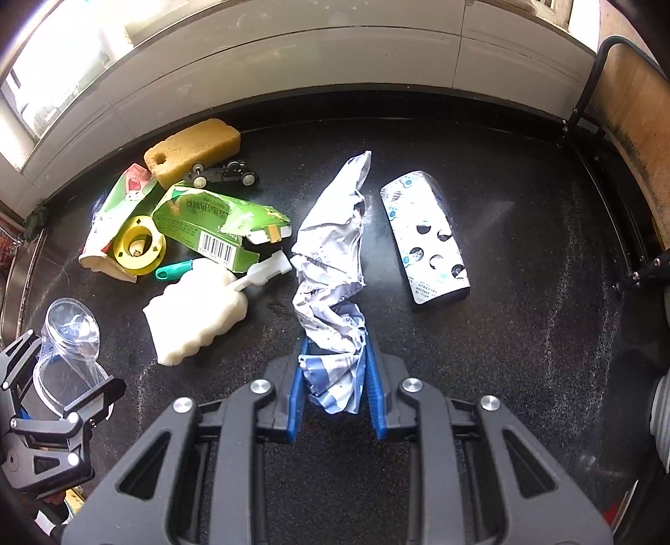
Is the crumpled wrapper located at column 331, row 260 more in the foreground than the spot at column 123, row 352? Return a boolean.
true

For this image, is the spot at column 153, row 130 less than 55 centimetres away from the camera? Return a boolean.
true

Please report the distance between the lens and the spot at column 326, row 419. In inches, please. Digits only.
6.0

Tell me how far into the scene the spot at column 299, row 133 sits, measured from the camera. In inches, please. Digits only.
10.3

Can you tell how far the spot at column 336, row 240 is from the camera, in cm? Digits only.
12.0

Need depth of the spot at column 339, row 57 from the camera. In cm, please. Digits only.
20.1

